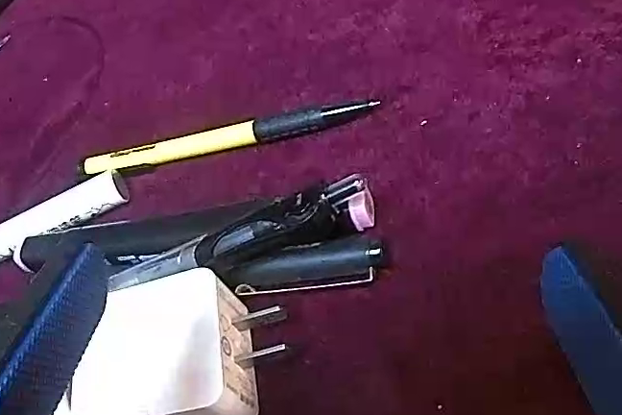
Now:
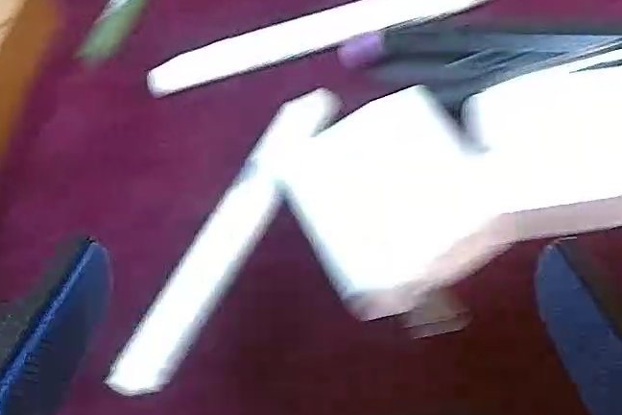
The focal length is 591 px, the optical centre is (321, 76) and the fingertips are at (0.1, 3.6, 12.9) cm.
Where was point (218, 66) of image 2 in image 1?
out of view
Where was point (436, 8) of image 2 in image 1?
[87, 208]
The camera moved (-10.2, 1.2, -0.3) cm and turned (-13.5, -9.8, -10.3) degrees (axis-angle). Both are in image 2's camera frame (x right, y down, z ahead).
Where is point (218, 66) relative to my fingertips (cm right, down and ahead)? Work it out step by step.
Same point in image 1: out of view, so can't triangulate
Estimated depth ≈ 25.8 cm
Right of the camera = (x − centre x) × depth / focal length = (218 − 321) × 25.8 / 591 = -4.5 cm
Down from the camera = (y − centre y) × depth / focal length = (66 − 76) × 25.8 / 591 = -0.4 cm
From the fingertips = (right, down, depth) − fingertips = (-4.5, -0.4, 25.8) − (0.1, 3.6, 12.9) = (-4.6, -4.0, 12.9) cm
Between the fingers? no
